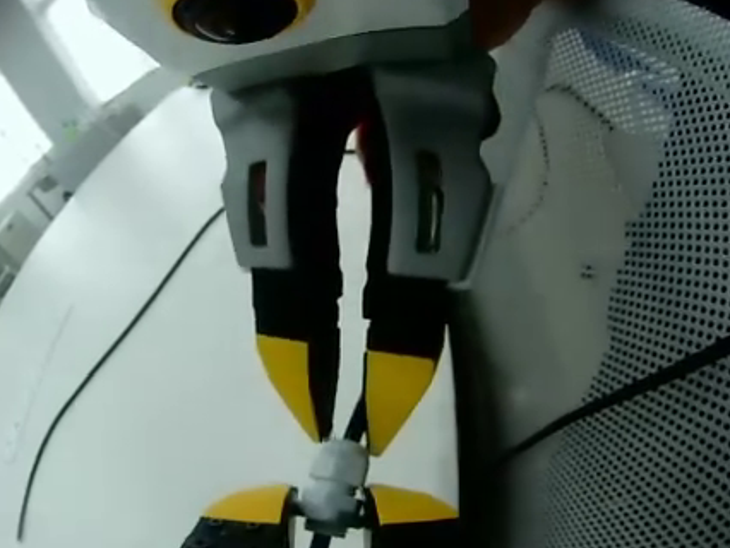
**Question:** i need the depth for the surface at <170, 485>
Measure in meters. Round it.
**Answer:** From the viewpoint of this photo, the surface at <170, 485> is 0.22 m away.

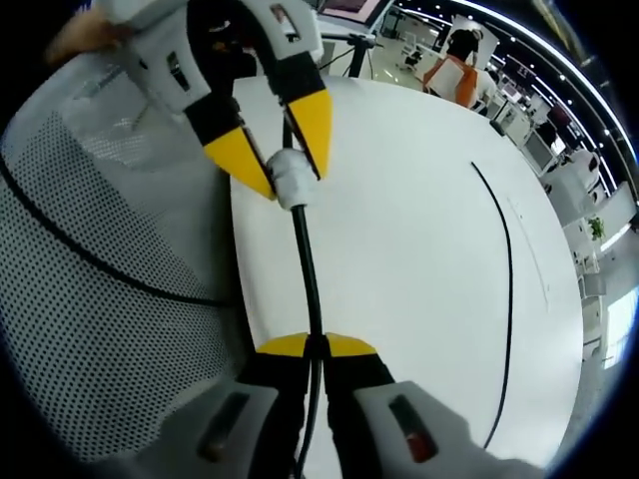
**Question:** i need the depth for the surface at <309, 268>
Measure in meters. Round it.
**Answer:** From the viewpoint of this photo, the surface at <309, 268> is 0.11 m away.

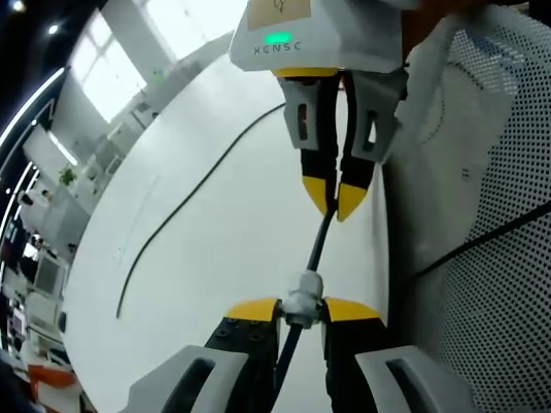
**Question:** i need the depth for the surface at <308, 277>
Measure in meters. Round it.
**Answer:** From the viewpoint of this photo, the surface at <308, 277> is 0.12 m away.

